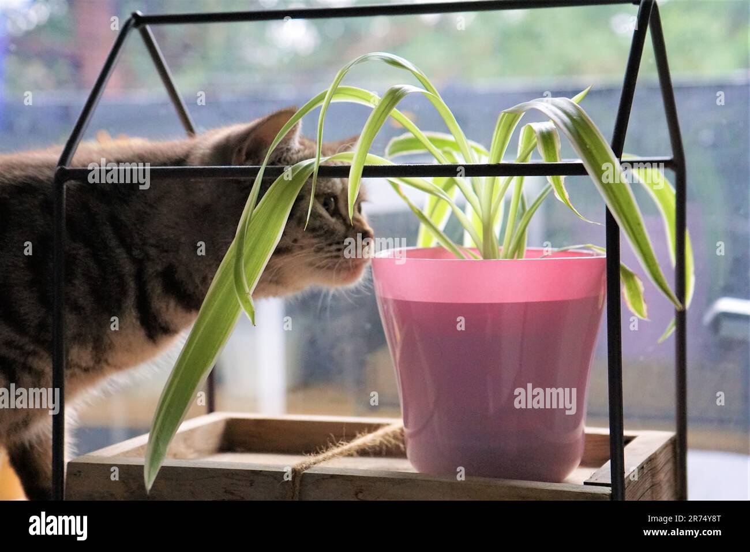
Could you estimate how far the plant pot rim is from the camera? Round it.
around 62 cm

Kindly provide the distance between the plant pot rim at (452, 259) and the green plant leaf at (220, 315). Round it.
around 14 cm

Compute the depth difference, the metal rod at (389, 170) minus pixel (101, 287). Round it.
around -12 cm

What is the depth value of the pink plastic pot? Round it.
around 60 cm

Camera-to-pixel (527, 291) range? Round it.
around 60 cm

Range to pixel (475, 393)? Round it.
around 61 cm

